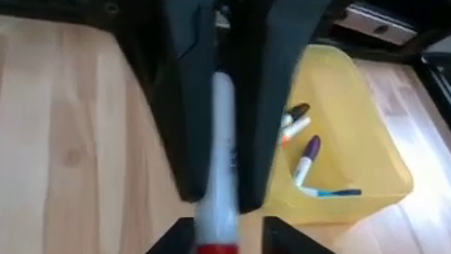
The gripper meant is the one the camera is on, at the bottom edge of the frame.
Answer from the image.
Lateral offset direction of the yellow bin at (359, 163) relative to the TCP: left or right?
right
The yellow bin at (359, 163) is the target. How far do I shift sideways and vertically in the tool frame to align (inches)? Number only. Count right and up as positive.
+6.2, -3.5
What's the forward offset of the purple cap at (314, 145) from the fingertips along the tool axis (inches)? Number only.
12.6
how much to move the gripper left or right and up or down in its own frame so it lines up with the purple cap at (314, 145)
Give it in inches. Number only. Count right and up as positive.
+4.4, -2.9
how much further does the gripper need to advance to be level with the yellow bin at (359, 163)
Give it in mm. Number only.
307
